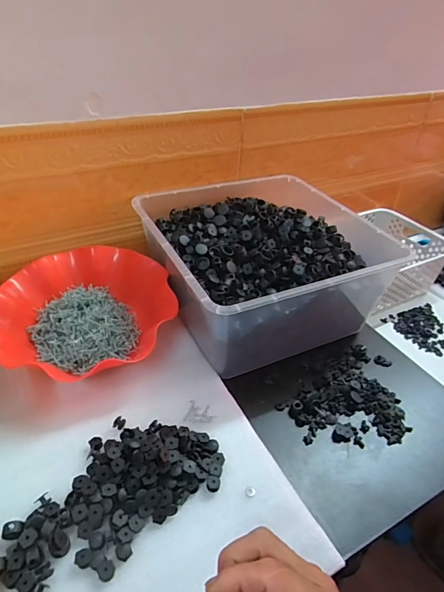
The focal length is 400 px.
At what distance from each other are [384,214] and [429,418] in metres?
0.597

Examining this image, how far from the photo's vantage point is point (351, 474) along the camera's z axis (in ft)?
1.396

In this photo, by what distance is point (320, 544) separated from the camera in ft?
1.162

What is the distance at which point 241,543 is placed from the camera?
0.880ft

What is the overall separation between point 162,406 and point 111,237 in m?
0.295

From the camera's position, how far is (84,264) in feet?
1.920

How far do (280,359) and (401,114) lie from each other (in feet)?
1.977

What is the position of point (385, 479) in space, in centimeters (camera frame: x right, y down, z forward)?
(17.4, 19.4, 42.3)

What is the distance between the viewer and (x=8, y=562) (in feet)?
1.072

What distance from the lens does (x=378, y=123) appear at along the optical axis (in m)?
0.806

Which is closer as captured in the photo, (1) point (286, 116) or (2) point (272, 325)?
(2) point (272, 325)

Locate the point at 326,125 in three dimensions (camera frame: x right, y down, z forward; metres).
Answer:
(0.185, -0.302, 0.704)

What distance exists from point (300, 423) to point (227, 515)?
5.50 inches

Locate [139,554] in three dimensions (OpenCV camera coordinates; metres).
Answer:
(-0.072, 0.224, 0.346)

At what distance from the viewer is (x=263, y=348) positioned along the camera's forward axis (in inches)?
19.11

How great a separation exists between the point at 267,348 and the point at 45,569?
0.995 feet

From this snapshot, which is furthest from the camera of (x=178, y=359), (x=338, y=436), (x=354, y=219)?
(x=354, y=219)

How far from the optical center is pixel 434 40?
2.995 ft

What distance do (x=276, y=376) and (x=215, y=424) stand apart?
0.115 meters

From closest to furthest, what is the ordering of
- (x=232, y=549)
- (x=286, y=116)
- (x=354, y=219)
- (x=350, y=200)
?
(x=232, y=549) → (x=354, y=219) → (x=286, y=116) → (x=350, y=200)

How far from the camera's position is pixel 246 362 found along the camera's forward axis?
0.487 metres

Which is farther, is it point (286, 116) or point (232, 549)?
point (286, 116)
